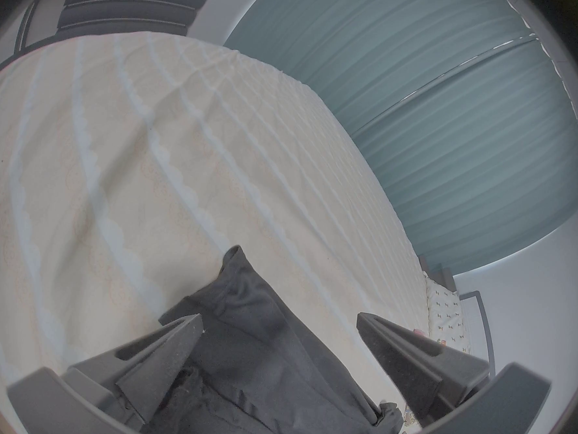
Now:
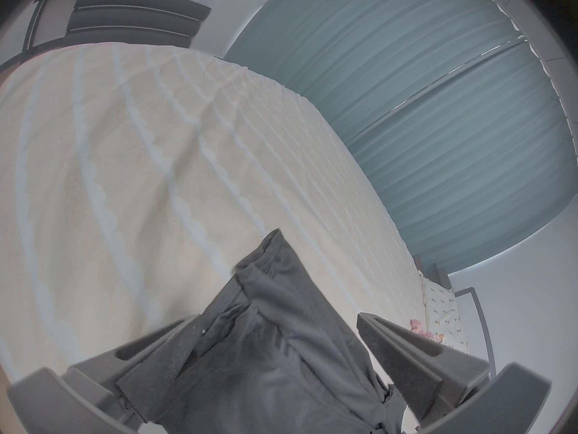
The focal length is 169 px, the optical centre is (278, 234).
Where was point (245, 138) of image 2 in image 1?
[219, 128]
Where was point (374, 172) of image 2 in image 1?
[381, 166]
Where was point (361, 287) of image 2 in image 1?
[362, 308]
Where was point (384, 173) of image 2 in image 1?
[391, 167]
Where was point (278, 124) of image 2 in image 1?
[269, 110]
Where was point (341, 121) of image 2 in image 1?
[346, 111]
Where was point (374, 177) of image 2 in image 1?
[381, 172]
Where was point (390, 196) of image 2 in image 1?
[397, 192]
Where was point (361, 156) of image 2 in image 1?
[367, 149]
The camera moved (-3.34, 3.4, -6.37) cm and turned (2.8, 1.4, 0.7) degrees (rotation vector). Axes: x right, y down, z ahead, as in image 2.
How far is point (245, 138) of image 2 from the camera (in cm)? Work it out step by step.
In image 1: (219, 128)
Lens distortion: too large to triangulate
Depth ≈ 28.4 cm
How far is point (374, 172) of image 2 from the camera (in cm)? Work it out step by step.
In image 1: (381, 166)
Lens distortion: too large to triangulate
Depth ≈ 128.7 cm
